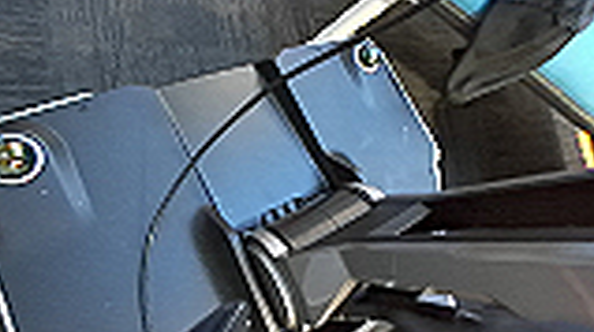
depth of the point at 69,221 - 36.9 cm
est. distance the point at 84,214 to the point at 69,221 - 1.7 cm
measured depth of the point at 151,166 - 41.8 cm
farther target (the point at 84,214, the point at 169,110) - The point at 169,110
estimated depth of the point at 162,195 - 41.4 cm
the point at 166,162 observed depth - 42.6 cm
